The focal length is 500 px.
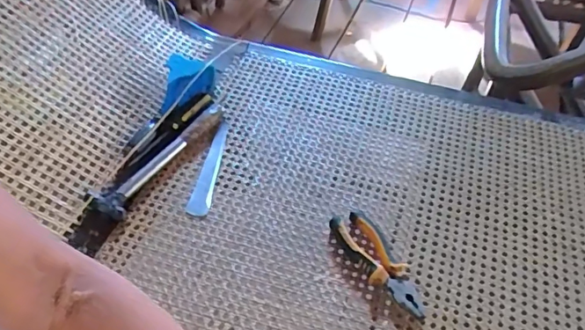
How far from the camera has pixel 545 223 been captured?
0.67 m

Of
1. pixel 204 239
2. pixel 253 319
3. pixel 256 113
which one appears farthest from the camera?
pixel 256 113

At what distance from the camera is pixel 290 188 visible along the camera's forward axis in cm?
69.9

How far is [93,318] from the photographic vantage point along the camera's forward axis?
0.34m

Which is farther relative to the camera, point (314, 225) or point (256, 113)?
point (256, 113)

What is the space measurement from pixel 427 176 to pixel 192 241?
0.34 metres

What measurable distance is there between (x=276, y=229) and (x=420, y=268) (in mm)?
189

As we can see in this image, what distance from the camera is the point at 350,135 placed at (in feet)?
2.58

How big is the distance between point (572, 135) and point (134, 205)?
668 mm

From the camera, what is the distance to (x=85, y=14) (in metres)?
0.84

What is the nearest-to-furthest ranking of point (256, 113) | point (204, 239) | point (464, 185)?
1. point (204, 239)
2. point (464, 185)
3. point (256, 113)

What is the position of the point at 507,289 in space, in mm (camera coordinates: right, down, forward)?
(261, 151, 597)

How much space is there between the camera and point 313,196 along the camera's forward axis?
0.69 metres

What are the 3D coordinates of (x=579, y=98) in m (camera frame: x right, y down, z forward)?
(0.826, -0.193, 1.411)

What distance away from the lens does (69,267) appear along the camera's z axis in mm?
341

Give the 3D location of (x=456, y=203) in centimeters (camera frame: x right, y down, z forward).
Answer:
(22.7, 5.4, 68.4)

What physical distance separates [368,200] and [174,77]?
357 millimetres

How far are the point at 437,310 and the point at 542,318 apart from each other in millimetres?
122

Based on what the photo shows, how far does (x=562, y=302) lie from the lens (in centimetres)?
58.4

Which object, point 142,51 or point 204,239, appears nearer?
point 204,239

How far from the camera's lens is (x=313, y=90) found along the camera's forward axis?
0.85m

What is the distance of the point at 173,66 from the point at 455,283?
525 millimetres
